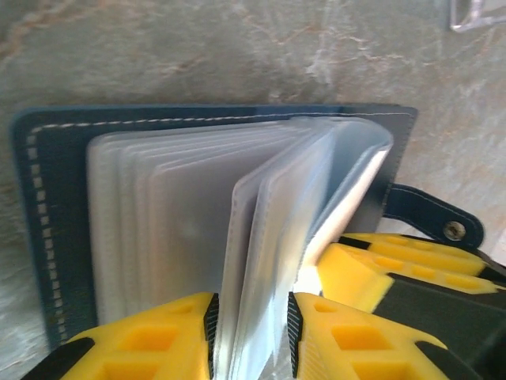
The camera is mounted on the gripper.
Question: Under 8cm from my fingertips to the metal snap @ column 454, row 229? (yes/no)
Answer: No

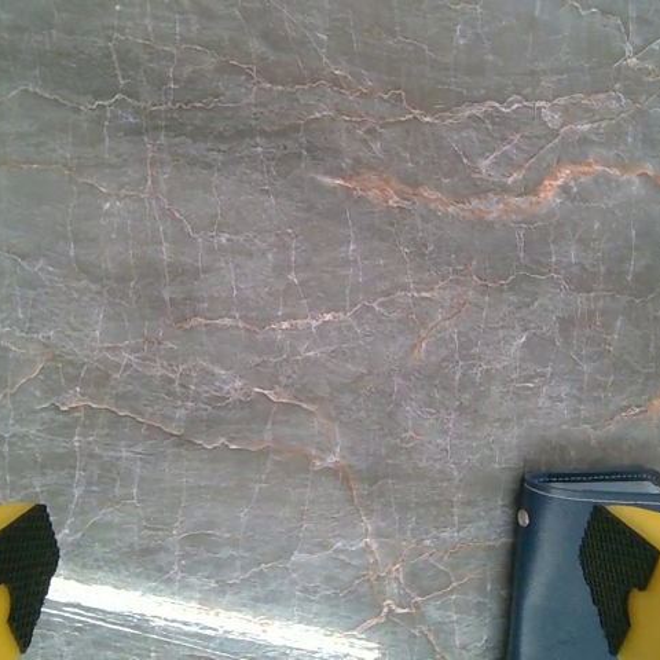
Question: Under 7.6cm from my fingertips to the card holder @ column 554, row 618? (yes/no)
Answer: No

